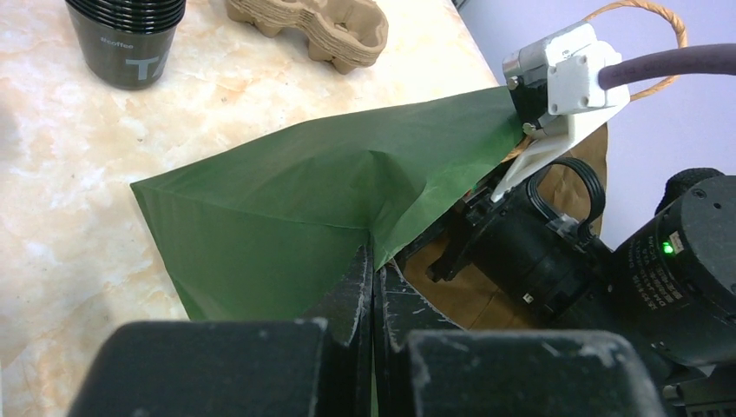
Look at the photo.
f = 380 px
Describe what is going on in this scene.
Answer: A green paper bag with a brown inside and twisted rope handles lies over a marble-patterned table, with black gripper fingers at its near side. A second, black robot arm with a white gripper is at the bag on the right. A stack of dark cups and some brown cardboard carriers sit at the far side of the table.
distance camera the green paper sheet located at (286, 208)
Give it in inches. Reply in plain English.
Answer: The green paper sheet located at (286, 208) has a depth from the camera of 6.8 inches.
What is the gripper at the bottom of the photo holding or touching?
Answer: Its fingertips appear to be pinching the green paper bag.
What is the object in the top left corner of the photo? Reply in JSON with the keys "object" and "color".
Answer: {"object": "stack of cups", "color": "black"}
